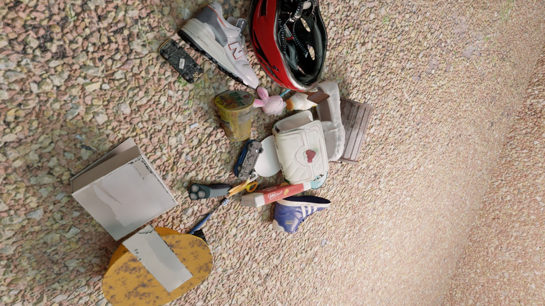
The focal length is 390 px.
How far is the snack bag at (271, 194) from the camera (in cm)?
120.6
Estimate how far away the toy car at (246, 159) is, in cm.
110.4
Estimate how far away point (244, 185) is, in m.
1.12
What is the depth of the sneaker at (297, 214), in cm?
130.9
